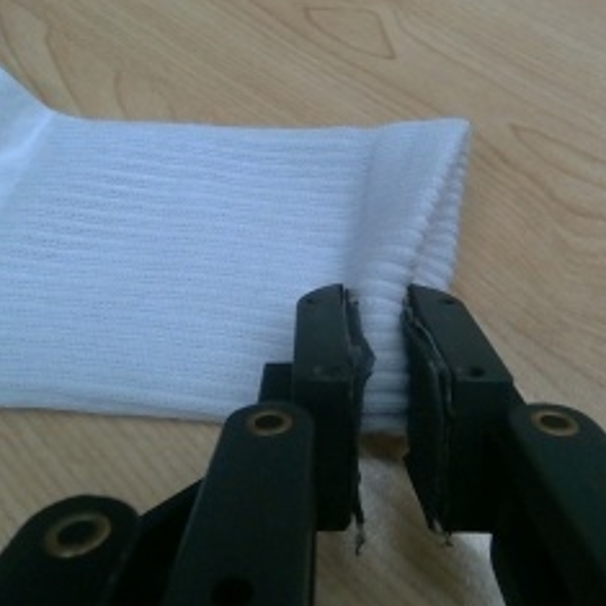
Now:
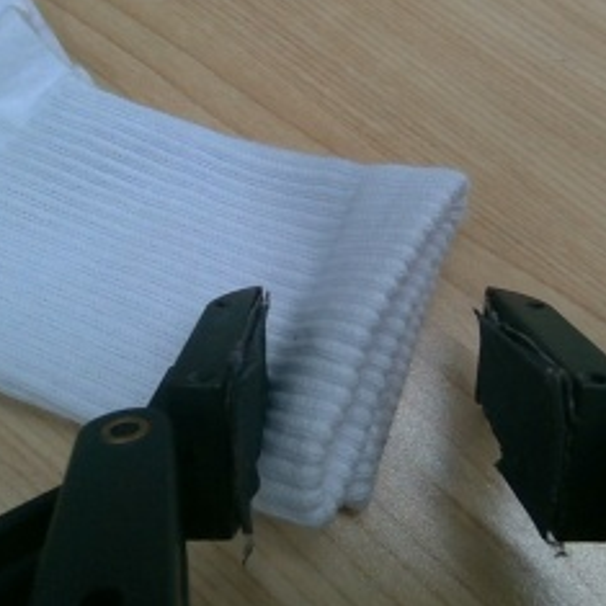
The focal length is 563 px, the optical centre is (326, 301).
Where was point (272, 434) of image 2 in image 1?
moved
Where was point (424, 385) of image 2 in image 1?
out of view
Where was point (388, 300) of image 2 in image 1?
moved
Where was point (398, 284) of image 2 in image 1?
moved
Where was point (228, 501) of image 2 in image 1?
on the gripper
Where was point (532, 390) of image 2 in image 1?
on the gripper
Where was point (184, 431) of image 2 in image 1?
on the gripper
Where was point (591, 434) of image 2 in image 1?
on the gripper
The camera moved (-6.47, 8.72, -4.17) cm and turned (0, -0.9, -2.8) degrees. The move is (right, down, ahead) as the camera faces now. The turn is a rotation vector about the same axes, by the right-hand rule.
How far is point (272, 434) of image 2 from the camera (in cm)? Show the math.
In image 1: it moved, so can't triangulate
Depth ~ 8.6 cm
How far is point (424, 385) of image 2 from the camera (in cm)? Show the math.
In image 1: out of view, so can't triangulate
Depth ~ 11.6 cm
